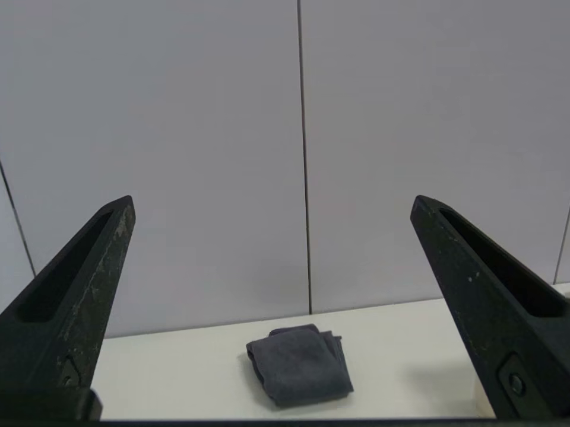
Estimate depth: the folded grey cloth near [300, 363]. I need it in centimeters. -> About 46.2 centimeters
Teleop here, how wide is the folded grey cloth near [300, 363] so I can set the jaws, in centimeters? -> About 11.7 centimeters
